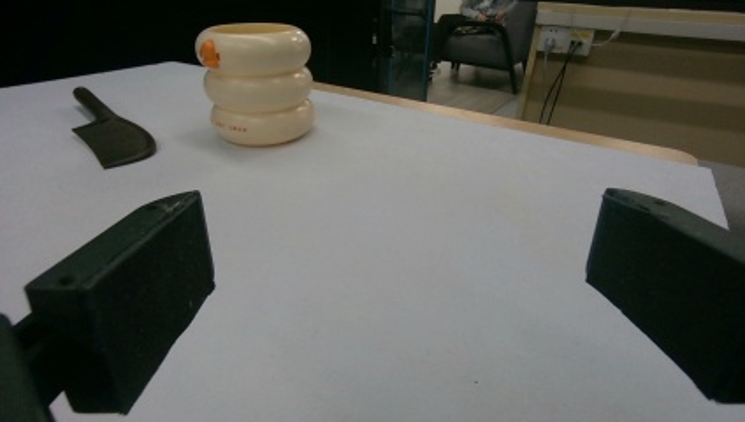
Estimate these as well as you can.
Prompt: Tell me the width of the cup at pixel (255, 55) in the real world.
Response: 97 mm.

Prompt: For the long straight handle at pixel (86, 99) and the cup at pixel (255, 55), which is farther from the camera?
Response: The long straight handle.

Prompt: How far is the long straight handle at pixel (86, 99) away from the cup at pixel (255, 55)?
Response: 255 mm.

